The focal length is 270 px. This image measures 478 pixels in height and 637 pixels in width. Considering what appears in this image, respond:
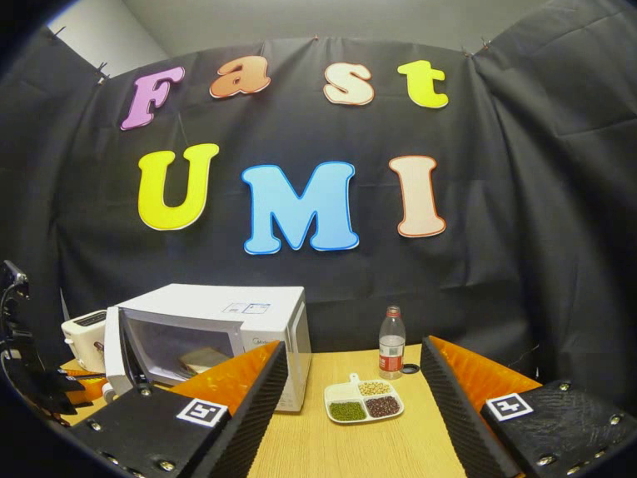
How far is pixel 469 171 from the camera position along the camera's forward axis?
0.784 meters

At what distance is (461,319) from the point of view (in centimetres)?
76.3

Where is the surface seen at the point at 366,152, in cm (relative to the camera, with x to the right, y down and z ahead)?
(15.2, -31.6, 80.8)

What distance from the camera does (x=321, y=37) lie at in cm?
84.3

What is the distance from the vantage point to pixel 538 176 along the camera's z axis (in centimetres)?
60.2

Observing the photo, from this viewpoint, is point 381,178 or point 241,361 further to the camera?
point 381,178

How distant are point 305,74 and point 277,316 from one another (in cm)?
91.5

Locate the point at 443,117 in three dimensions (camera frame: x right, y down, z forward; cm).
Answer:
(44.6, -51.0, 80.2)

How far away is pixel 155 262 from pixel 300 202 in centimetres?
55.4

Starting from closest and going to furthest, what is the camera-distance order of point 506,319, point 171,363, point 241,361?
1. point 241,361
2. point 171,363
3. point 506,319

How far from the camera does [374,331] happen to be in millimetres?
790

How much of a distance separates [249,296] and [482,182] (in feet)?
2.737

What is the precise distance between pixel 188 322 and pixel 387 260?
1.942 feet

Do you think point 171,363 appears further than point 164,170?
No

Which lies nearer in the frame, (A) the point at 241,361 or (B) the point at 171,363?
(A) the point at 241,361

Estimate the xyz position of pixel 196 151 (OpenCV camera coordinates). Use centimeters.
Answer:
(-42.3, -32.9, 79.2)

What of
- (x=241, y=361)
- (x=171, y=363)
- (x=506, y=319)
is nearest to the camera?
(x=241, y=361)

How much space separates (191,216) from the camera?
782 millimetres

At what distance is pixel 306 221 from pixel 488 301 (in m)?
0.670

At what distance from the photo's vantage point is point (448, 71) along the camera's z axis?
806 mm

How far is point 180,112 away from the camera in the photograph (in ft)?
2.621

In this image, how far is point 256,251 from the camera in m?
0.798

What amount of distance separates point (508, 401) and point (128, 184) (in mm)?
1100
